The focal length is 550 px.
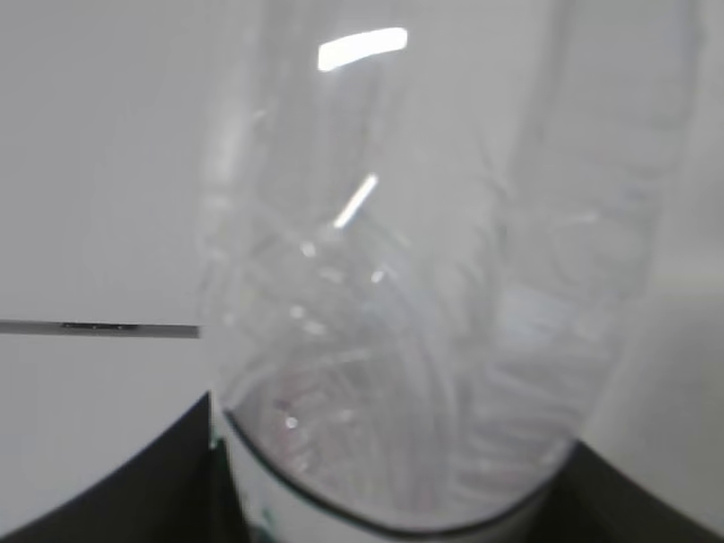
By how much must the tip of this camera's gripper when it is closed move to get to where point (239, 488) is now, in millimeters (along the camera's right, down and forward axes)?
(-25, 12, -15)

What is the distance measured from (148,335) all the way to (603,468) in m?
0.305

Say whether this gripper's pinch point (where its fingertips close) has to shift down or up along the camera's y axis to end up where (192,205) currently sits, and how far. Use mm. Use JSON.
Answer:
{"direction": "up", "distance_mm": 61}

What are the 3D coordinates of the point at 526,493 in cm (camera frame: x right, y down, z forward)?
(2.7, 4.0, 9.2)

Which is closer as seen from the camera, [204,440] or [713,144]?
[204,440]

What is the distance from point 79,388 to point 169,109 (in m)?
0.175

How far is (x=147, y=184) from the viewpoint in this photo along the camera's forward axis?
338mm

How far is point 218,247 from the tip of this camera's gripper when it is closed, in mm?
233

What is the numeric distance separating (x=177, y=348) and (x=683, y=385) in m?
0.270

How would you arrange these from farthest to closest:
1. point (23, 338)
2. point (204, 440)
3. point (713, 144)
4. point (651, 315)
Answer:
point (23, 338) → point (651, 315) → point (713, 144) → point (204, 440)

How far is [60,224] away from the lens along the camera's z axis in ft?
1.077

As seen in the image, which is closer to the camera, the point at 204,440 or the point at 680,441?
the point at 204,440

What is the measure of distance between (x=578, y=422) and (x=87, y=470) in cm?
27.8

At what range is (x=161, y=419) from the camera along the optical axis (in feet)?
1.126

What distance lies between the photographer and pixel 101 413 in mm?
335

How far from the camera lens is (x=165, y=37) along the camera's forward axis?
340 mm

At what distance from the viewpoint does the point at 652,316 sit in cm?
22.7

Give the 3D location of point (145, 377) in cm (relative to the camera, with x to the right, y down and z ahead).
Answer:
(-13.2, 7.6, 34.0)

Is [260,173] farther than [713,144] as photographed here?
Yes

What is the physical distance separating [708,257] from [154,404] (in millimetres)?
302

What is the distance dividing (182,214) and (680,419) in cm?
27.7

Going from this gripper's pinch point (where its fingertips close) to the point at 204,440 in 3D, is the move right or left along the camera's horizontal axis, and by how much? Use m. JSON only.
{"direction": "left", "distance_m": 0.027}

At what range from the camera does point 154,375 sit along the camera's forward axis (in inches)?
13.44

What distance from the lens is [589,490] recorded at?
78mm

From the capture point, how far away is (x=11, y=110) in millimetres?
324

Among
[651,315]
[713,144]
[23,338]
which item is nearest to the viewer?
[713,144]

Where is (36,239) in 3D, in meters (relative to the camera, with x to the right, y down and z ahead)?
(-0.189, -0.008, 0.326)
